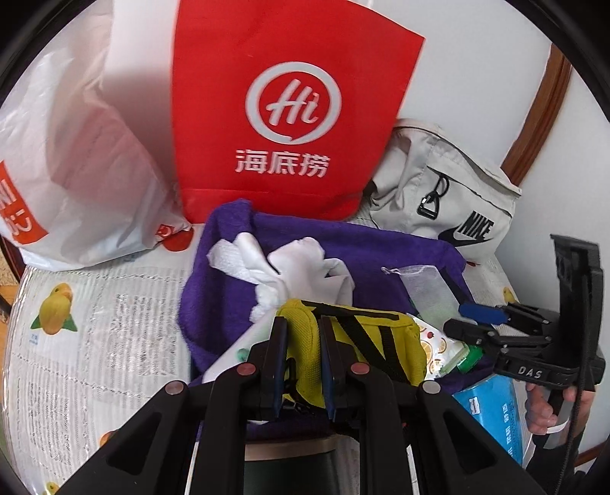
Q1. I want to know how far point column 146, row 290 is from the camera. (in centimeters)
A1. 20.3 cm

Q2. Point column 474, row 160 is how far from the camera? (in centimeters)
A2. 24.4 cm

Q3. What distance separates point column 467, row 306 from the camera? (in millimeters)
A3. 207 mm

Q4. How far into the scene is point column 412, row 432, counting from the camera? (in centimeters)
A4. 6.0 cm

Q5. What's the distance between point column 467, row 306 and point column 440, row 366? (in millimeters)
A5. 71 mm

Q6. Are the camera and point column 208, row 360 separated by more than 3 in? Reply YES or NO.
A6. YES

